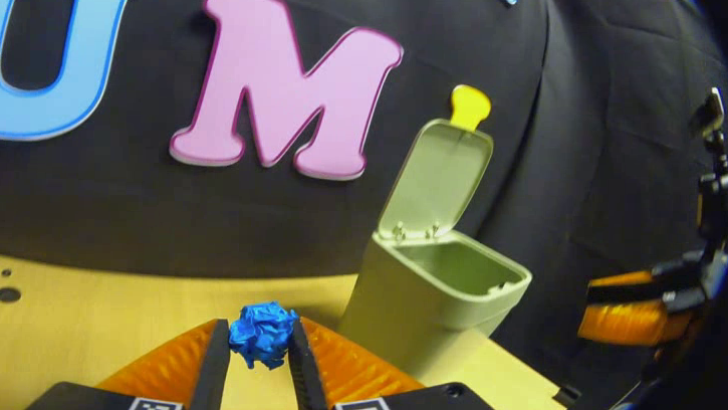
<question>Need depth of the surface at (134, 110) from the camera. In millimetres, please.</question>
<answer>Maybe 330 millimetres.</answer>
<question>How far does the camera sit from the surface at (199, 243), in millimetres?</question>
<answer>506 millimetres or so.</answer>
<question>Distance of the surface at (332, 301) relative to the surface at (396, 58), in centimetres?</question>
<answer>Best guess: 56.2 centimetres.</answer>
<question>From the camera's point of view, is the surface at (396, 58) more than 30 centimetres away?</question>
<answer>yes</answer>
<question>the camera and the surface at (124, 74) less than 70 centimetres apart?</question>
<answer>yes</answer>
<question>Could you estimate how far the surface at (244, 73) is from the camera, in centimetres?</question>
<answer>Its depth is about 39.4 centimetres.</answer>
